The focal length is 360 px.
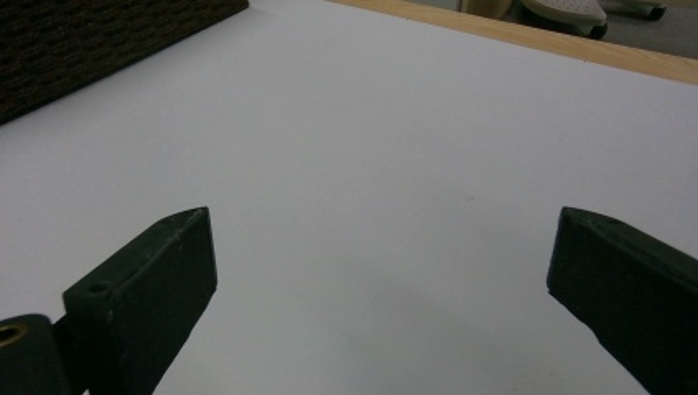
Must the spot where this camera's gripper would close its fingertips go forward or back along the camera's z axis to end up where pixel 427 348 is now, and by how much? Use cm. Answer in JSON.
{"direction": "forward", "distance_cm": 6.5}

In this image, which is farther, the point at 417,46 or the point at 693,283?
the point at 417,46

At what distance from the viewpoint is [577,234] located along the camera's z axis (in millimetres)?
84

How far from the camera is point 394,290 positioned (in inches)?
7.86

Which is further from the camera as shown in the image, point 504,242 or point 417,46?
point 417,46

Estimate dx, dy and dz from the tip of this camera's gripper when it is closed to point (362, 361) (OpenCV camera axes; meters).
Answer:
(-0.002, 0.074, 0.063)

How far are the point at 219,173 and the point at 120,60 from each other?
0.771 ft

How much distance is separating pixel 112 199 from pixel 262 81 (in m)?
0.177

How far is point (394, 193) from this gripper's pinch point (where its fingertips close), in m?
0.137

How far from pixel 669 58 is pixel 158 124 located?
0.515 meters

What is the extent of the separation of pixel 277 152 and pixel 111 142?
15.6 centimetres

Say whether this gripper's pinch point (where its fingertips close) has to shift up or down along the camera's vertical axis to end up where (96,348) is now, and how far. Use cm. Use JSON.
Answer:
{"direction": "down", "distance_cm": 1.8}

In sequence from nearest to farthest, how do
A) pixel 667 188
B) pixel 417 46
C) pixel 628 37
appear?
pixel 667 188 < pixel 417 46 < pixel 628 37

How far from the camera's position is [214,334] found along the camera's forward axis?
0.190 meters

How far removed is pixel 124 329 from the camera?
0.059 m

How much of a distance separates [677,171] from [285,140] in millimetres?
282

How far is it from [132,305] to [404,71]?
0.339 metres

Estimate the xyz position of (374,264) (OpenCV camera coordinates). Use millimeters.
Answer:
(15, 40, 212)

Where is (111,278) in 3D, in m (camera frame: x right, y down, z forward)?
(-0.041, 0.014, 0.061)

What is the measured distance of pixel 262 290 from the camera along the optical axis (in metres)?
0.206

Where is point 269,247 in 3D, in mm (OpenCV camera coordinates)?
(-50, 32, 226)

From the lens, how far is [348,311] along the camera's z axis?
193 millimetres

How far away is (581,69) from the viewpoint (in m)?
0.333

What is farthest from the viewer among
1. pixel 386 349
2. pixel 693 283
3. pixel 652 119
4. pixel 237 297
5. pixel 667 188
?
pixel 652 119

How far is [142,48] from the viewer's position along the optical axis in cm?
40.6

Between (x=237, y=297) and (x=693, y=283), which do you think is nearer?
(x=693, y=283)

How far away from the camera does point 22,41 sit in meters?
0.328
